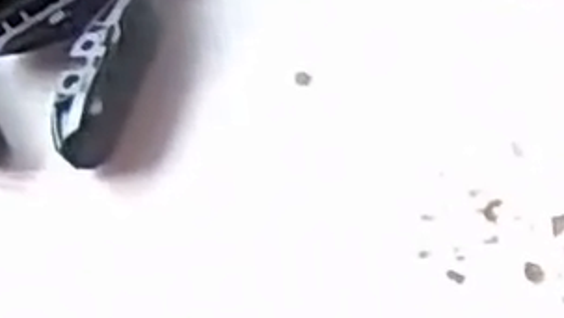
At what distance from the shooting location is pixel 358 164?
1.343ft

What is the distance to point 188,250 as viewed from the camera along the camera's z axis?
1.331 ft

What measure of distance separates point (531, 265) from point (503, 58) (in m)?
0.083

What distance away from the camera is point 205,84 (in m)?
0.431

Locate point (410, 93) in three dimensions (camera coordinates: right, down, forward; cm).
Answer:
(4.6, -2.4, 42.0)

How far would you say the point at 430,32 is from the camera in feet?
1.411

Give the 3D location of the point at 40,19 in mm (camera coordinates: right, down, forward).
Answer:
(-88, -51, 441)

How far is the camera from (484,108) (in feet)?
1.351

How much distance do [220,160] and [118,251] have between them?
0.156 ft

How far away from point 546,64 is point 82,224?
17.4 centimetres

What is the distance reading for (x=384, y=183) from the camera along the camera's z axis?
40.5 centimetres

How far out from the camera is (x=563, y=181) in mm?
394

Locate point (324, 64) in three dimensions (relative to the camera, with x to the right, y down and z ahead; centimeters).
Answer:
(1.6, -3.5, 43.2)

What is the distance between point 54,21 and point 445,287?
0.175m

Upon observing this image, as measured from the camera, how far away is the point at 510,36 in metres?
0.424

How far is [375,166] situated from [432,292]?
0.052m

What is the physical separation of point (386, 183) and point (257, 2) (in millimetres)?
91

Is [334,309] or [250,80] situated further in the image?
[250,80]

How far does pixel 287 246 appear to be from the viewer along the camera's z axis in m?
0.401
